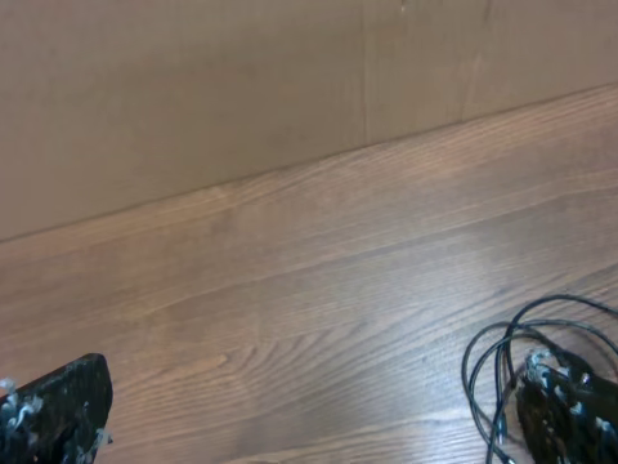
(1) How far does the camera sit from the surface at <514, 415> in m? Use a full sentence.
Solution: The surface at <514, 415> appears at a camera distance of 0.460 m.
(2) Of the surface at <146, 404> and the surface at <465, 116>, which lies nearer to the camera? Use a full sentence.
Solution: Of the surface at <146, 404> and the surface at <465, 116>, nearest the camera position is the surface at <146, 404>.
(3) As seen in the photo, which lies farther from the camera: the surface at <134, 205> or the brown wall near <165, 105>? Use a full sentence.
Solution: Depth comparison of the surface at <134, 205> and the brown wall near <165, 105>: the farther is the surface at <134, 205>.
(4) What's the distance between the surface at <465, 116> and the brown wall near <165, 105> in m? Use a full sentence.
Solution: The segment joining the surface at <465, 116> and the brown wall near <165, 105> has a length of 0.421 m.
